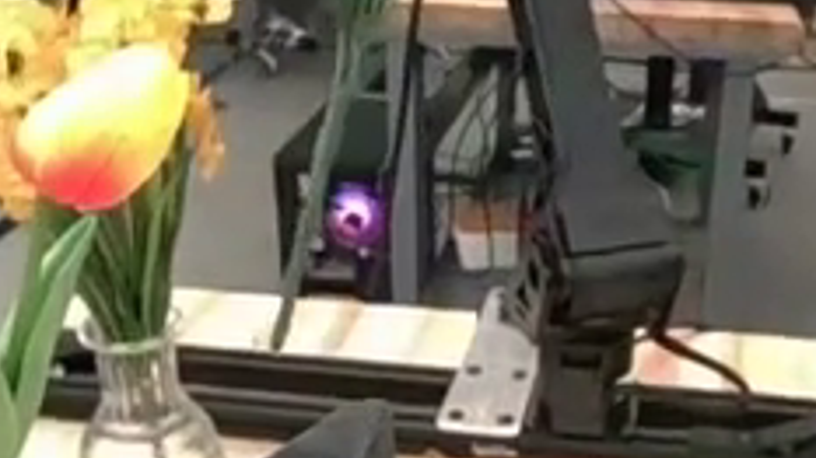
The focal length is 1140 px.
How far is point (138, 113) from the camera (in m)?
0.29
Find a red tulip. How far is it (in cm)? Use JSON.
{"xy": [96, 141], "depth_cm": 28.4}
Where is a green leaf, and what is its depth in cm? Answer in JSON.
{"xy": [50, 291], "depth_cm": 31.9}
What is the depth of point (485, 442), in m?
0.68
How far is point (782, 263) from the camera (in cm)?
300.2
